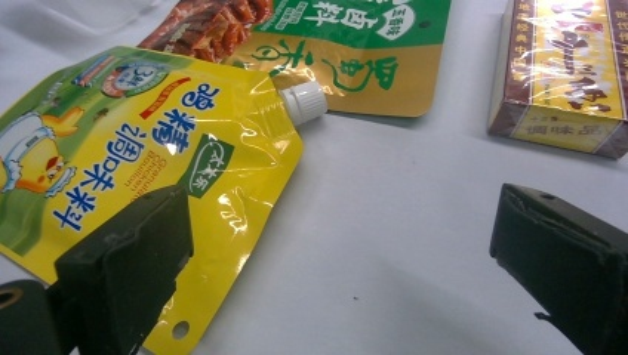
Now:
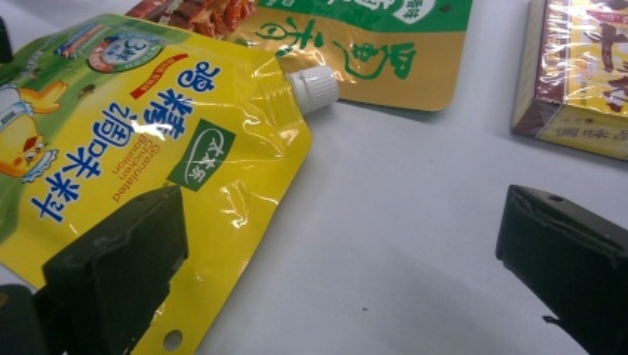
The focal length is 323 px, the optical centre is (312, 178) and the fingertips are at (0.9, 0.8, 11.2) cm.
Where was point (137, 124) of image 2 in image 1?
[146, 141]
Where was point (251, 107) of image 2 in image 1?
[247, 121]
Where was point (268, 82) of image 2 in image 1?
[263, 98]
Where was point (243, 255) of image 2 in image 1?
[243, 253]
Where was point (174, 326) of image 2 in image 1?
[181, 317]
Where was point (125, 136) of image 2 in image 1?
[135, 153]
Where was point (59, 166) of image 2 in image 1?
[78, 181]
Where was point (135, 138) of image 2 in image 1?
[144, 153]
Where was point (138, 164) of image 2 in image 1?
[147, 177]
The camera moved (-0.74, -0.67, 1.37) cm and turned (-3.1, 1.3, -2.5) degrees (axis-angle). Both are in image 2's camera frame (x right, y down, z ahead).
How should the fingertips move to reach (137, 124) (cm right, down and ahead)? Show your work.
In image 1: (146, 141)
Lens distortion: small
With the camera's turn undone = (146, 141) rotated by (3.1, -1.3, 2.5) degrees = (137, 115)
Disparity in y = 115 - 124 = -9 px, too small to triangulate
Depth ≈ 15.0 cm
Right of the camera = (x - centre x) × depth / focal length = (137 - 312) × 15.0 / 323 = -8.1 cm
Down from the camera = (y - centre y) × depth / focal length = (124 - 178) × 15.0 / 323 = -2.5 cm
Offset = (right, down, depth) - fingertips = (-8.1, -2.5, 15.0) - (0.9, 0.8, 11.2) = (-9.0, -3.3, 3.8) cm
Between the fingers? no
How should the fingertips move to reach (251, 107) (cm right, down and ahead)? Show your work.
In image 1: (247, 121)
Lens distortion: small
With the camera's turn undone = (247, 121) rotated by (3.1, -1.3, 2.5) degrees = (242, 99)
Disparity in x = 242 - 251 = -9 px, too small to triangulate
Depth ≈ 15.1 cm
Right of the camera = (x - centre x) × depth / focal length = (251 - 312) × 15.1 / 323 = -2.9 cm
Down from the camera = (y - centre y) × depth / focal length = (107 - 178) × 15.1 / 323 = -3.3 cm
Offset = (right, down, depth) - fingertips = (-2.9, -3.3, 15.1) - (0.9, 0.8, 11.2) = (-3.8, -4.1, 3.9) cm
Between the fingers? no
